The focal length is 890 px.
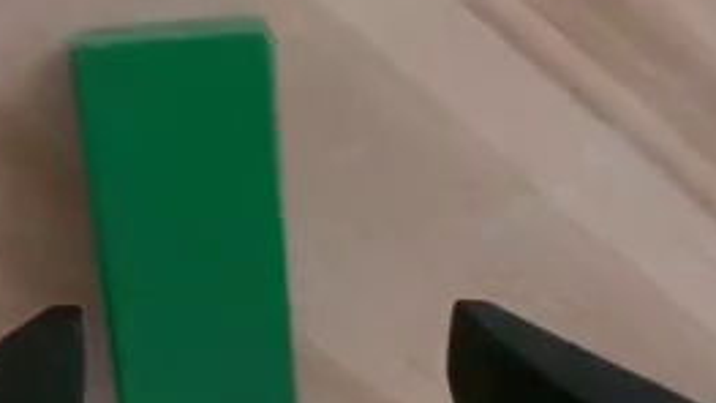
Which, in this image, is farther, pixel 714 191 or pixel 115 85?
pixel 714 191

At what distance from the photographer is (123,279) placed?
0.11 meters

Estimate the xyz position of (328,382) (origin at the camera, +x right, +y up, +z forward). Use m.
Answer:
(-0.005, -0.028, 0.141)

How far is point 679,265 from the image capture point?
0.15 m

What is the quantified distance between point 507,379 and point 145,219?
0.05m

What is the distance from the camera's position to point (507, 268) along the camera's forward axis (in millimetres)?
141

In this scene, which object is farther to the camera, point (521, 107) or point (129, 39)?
point (521, 107)

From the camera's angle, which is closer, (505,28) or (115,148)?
(115,148)

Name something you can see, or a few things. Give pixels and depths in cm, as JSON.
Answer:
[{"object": "tabletop", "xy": [613, 53], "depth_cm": 13.3}, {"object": "green block", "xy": [183, 279], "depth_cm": 11.3}]

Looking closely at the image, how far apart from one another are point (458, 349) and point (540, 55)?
0.151ft

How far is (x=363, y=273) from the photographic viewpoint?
13.6cm

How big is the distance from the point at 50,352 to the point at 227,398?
1.46 inches

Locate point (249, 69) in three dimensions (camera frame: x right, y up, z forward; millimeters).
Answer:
(-13, 16, 106)

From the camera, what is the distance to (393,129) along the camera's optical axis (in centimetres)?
13.0

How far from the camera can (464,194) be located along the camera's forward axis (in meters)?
0.14

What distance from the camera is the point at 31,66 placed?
115mm

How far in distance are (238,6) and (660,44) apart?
0.06 meters

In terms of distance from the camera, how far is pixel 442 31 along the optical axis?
0.415ft
